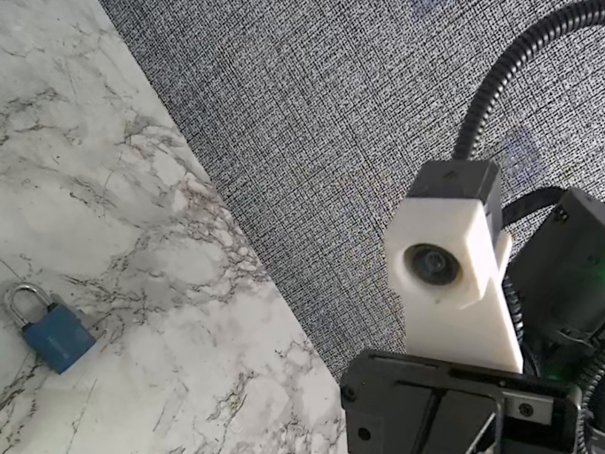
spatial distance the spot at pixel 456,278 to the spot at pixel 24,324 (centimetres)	30
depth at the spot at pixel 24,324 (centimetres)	35
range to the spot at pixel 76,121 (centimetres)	52
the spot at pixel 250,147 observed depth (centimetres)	73
